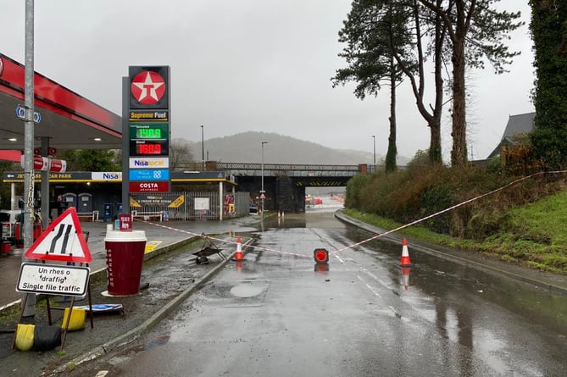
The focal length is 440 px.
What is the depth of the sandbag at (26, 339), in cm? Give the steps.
Opposite edges: (25, 323), (25, 351)
Physical span ≈ 31.9 cm
Span in the image = 351 − 323 = 28 px
Depth = focal length × physical span ÷ span in the image = 440 × 31.9 ÷ 28 = 501.3 cm
